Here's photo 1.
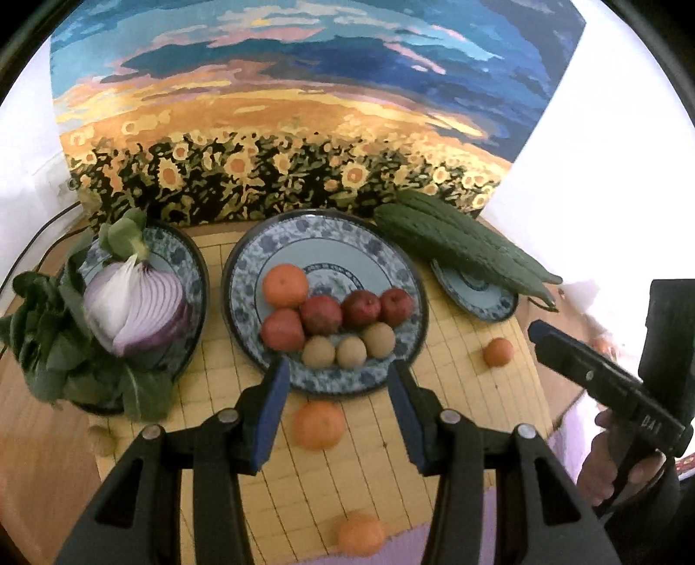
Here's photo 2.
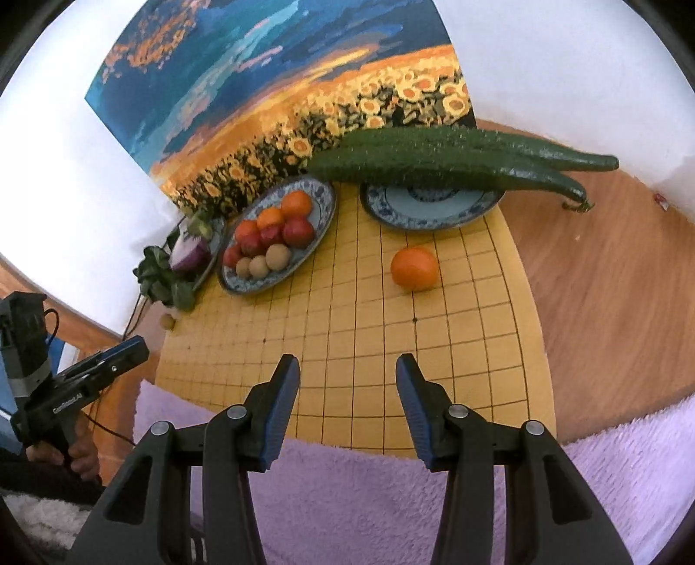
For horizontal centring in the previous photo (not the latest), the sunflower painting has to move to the right.
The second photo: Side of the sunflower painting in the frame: left.
